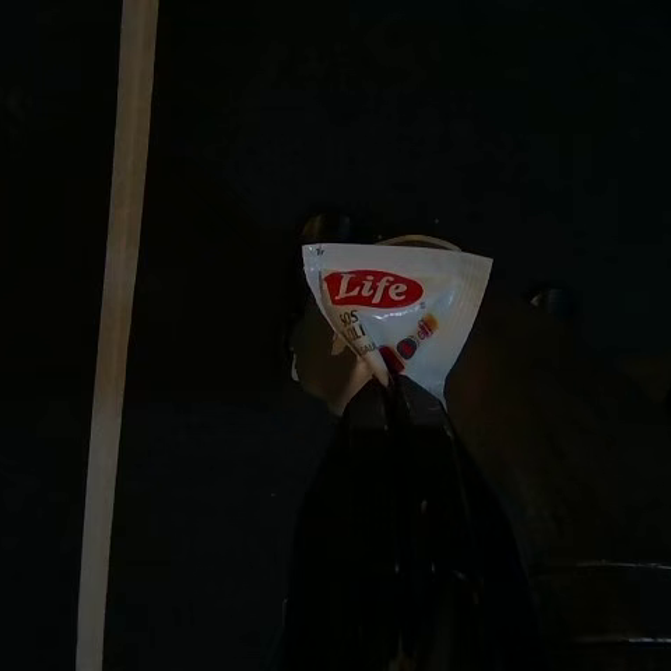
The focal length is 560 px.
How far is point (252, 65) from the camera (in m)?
0.530
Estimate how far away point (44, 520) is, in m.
0.582
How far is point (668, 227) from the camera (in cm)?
63.4
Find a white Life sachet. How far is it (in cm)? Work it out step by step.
Pixel: (393, 316)
Edge pixels: (304, 267), (470, 331)
Apparent size = sqrt((470 - 304)^2 + (331 - 267)^2) = 178 px
True size: about 3.9 cm
Depth = focal length * true size / apparent size = 560 * 3.9 / 178 = 12.3 cm
